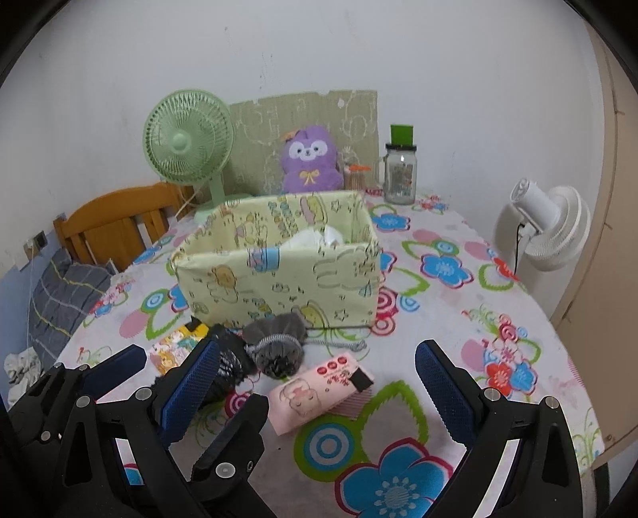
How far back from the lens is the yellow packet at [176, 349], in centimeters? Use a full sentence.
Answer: The estimated depth of the yellow packet at [176, 349] from the camera is 20.5 centimeters.
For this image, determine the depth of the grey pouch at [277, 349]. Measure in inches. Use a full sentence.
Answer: The grey pouch at [277, 349] sits 7.6 inches from the camera.
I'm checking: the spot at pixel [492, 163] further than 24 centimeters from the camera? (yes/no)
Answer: Yes
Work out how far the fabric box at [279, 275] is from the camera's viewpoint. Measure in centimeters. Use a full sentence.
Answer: The z-distance from the camera to the fabric box at [279, 275] is 20.6 centimeters.
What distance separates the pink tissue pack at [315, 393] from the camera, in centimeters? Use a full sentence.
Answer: Relative to the camera, the pink tissue pack at [315, 393] sits at a depth of 18.1 centimeters.
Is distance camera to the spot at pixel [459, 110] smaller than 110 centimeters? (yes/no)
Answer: Yes
